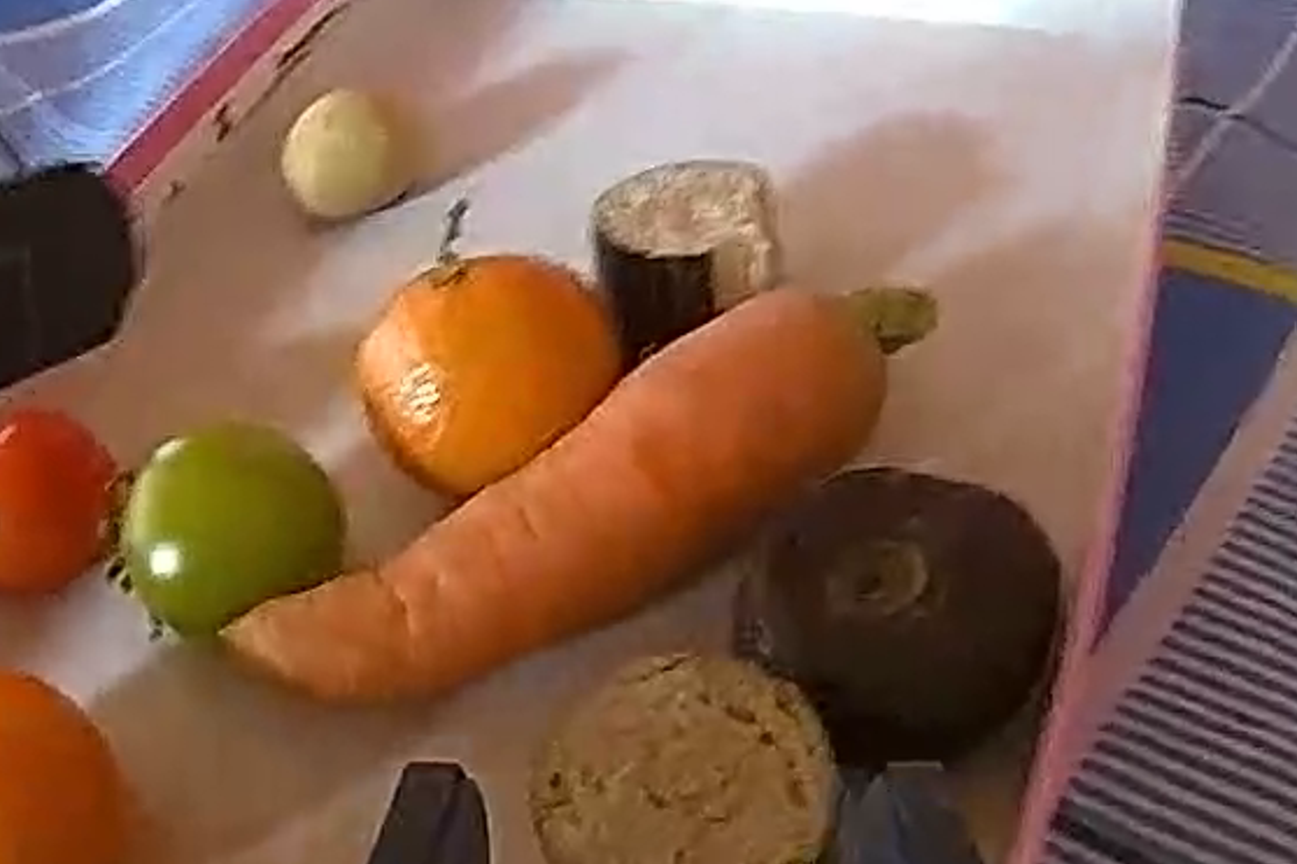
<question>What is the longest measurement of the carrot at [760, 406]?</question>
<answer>Best guess, 0.095 meters.</answer>
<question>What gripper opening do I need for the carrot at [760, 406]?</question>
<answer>I'd estimate 0.024 meters.</answer>
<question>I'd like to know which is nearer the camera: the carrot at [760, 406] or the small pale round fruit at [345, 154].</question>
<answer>The carrot is closer.</answer>
